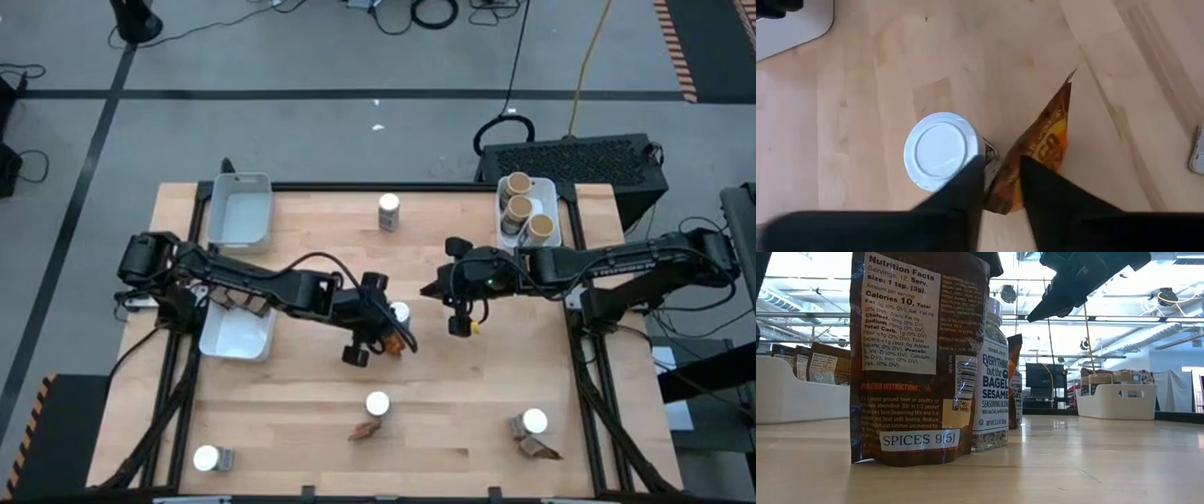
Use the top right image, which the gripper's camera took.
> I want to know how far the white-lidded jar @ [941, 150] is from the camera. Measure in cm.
12 cm
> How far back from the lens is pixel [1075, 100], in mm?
215 mm
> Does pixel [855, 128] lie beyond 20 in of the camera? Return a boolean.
false
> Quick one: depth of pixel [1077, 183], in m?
0.20 m
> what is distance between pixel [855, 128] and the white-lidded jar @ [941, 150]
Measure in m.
0.20 m
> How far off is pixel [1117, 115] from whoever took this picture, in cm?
20 cm
